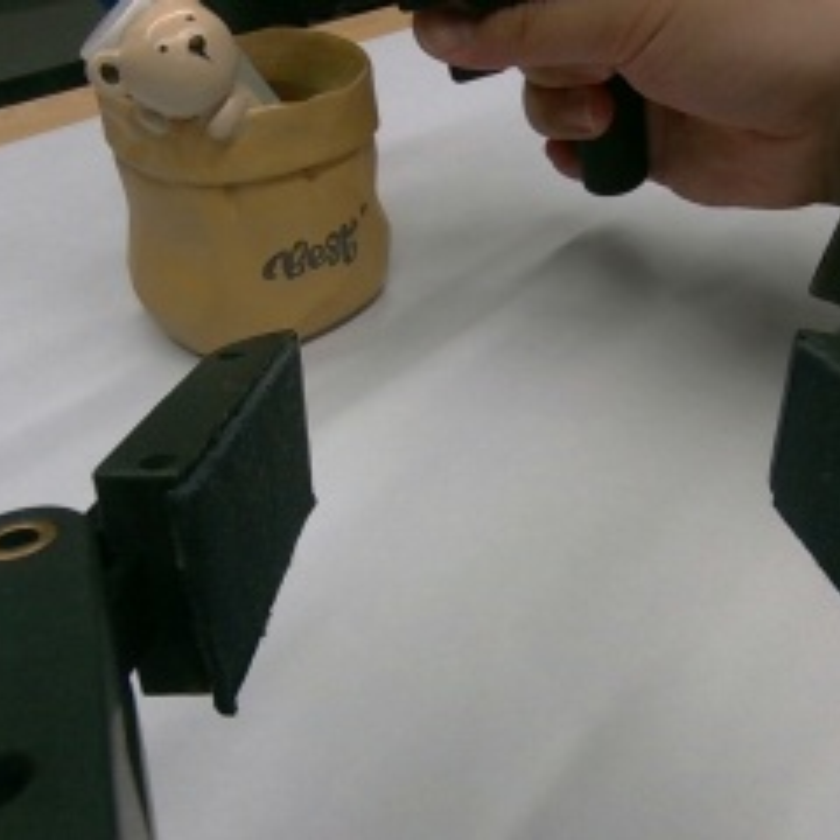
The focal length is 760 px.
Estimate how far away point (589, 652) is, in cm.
17.4
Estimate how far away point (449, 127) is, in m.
0.38
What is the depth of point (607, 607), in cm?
18.3
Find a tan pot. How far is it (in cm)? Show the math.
Position in the image: (260, 236)
Opposite edges: (131, 209), (373, 169)
Span in the image = sqrt((373 - 131)^2 + (209 - 169)^2) = 245 px
Actual span: about 7.2 cm
Depth = focal length * actual span / span in the image = 760 * 7.2 / 245 = 22.3 cm
